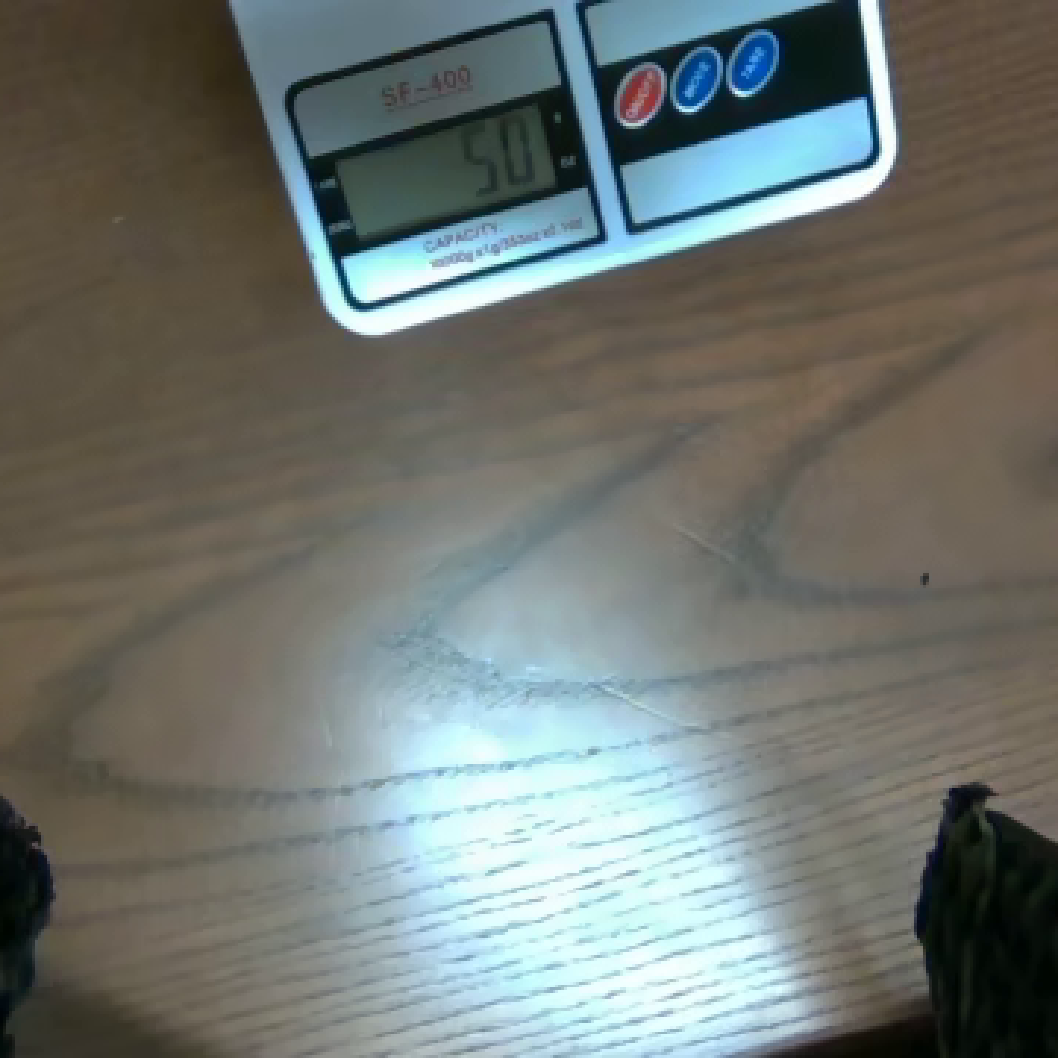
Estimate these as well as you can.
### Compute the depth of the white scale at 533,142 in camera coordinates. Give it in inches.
The white scale at 533,142 sits 9.2 in from the camera.

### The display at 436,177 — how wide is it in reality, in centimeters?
A grasp on the display at 436,177 requires a jaw opening of about 2.0 cm.

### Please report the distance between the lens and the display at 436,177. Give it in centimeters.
The camera sees the display at 436,177 at a depth of 23.5 cm.

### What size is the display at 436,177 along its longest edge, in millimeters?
Measured end to end, the display at 436,177 is approximately 51 mm.

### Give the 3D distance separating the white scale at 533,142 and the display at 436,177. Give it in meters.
The Euclidean distance from the white scale at 533,142 to the display at 436,177 measures 0.025 m.

